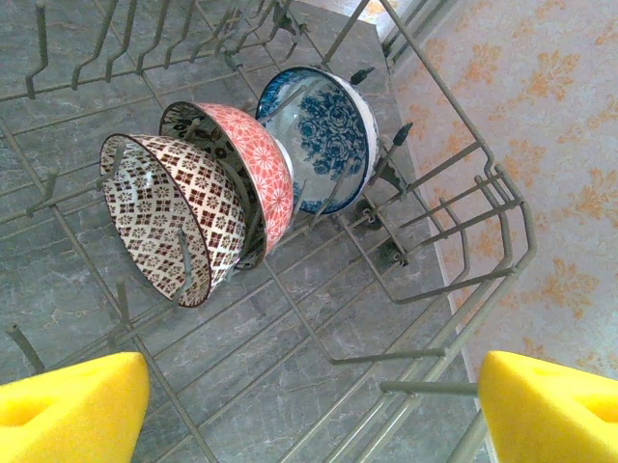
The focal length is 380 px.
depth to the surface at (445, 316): 418 millimetres
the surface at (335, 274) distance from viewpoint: 367 millimetres
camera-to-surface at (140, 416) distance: 90 millimetres
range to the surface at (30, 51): 318 millimetres
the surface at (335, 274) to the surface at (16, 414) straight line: 306 millimetres
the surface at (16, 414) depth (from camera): 71 millimetres
